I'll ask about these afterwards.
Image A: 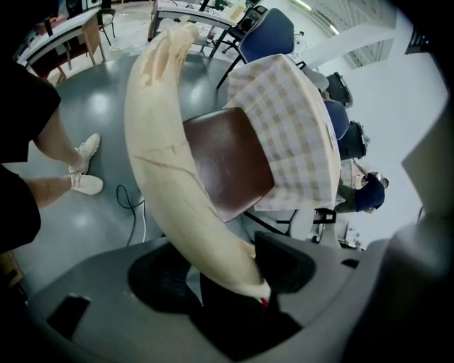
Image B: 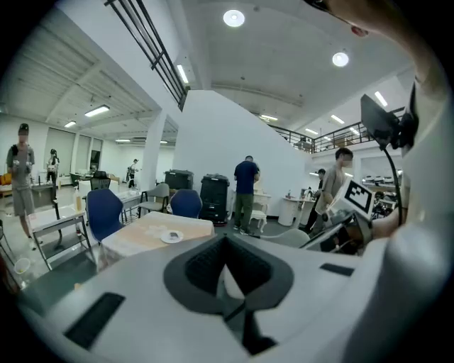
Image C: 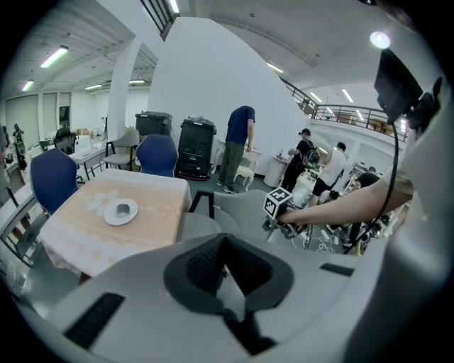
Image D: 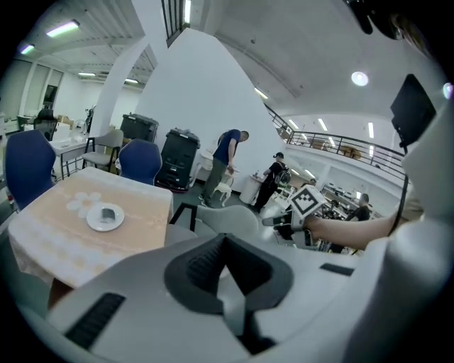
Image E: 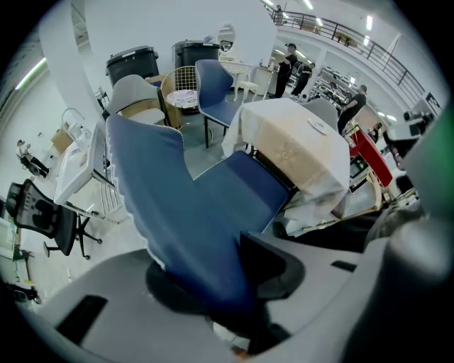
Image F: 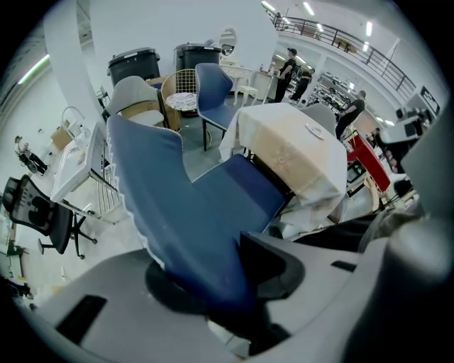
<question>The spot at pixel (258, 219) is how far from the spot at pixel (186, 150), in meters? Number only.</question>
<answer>1.05</answer>
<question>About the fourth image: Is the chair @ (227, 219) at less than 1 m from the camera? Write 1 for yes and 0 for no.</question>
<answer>1</answer>
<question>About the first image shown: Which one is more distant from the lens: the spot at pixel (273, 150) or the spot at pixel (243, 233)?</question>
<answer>spot at pixel (243, 233)</answer>
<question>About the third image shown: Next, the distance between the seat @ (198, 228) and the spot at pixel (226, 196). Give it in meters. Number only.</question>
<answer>0.27</answer>
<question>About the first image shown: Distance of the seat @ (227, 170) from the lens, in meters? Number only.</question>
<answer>0.36</answer>
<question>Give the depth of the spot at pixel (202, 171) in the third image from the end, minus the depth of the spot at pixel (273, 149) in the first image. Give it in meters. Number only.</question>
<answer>2.10</answer>
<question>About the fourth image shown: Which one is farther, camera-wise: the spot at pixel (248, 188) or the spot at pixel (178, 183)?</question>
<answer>spot at pixel (248, 188)</answer>
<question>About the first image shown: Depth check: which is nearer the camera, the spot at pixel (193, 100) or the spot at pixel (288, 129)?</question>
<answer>spot at pixel (288, 129)</answer>
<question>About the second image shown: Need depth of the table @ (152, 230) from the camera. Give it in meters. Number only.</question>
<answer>0.64</answer>
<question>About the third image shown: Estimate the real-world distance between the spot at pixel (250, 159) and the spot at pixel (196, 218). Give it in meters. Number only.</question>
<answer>1.91</answer>
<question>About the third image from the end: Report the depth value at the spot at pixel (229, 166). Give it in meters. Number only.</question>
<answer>1.71</answer>
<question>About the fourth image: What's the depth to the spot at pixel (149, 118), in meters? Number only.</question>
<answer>1.46</answer>
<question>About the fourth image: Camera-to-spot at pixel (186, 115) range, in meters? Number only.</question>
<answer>2.02</answer>
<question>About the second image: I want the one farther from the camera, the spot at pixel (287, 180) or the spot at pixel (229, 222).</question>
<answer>spot at pixel (287, 180)</answer>
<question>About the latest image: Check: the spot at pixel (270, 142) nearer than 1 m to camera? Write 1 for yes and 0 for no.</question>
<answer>1</answer>
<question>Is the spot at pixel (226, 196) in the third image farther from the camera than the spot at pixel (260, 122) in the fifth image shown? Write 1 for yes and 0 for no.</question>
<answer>1</answer>
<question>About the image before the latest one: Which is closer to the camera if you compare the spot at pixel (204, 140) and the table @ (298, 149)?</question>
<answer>table @ (298, 149)</answer>
